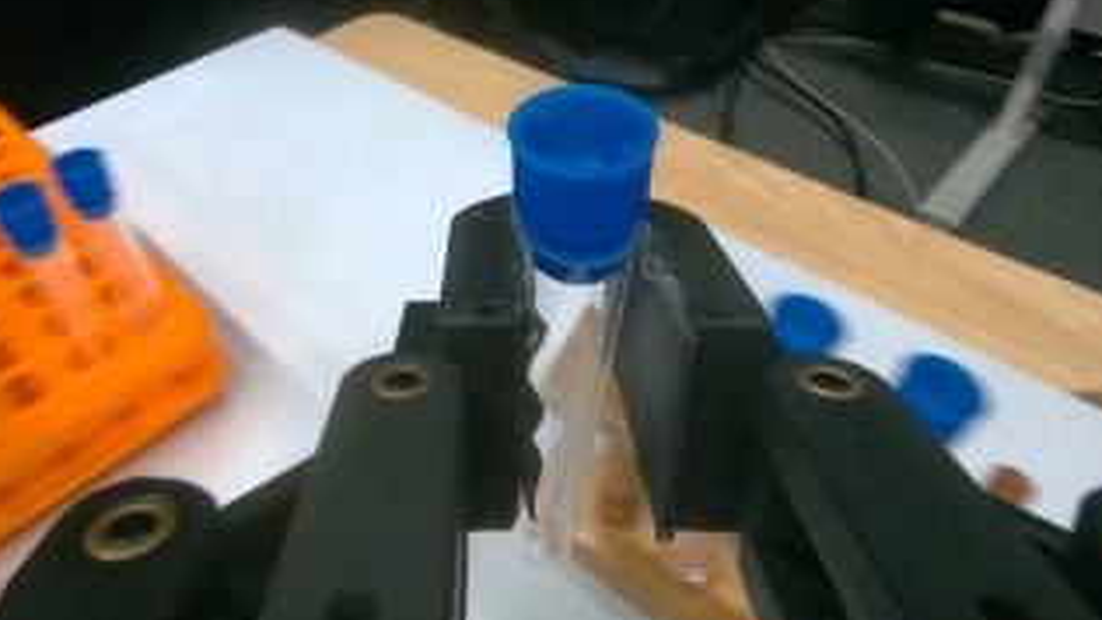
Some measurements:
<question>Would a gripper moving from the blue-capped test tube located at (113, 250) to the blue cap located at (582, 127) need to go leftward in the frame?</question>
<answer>no</answer>
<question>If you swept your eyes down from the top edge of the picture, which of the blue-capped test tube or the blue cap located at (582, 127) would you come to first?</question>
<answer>the blue cap</answer>
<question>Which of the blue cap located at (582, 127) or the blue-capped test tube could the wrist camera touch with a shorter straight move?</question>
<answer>the blue cap</answer>
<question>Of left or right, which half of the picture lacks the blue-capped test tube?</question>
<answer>right</answer>
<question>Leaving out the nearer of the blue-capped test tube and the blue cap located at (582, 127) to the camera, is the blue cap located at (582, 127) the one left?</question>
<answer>no</answer>
